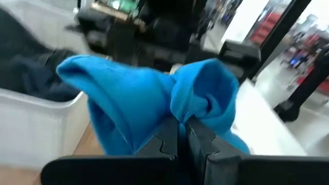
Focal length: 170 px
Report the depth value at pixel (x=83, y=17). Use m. Around 0.160 meters.
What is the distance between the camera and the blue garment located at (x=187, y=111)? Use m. Approximately 0.100 meters.
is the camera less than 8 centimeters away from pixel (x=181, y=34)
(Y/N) N
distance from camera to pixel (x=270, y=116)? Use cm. Approximately 45.1 centimeters.
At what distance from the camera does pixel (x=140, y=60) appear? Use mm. 189 millimeters.
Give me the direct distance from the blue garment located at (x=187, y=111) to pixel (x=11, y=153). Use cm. My estimate is 38.8 centimeters.
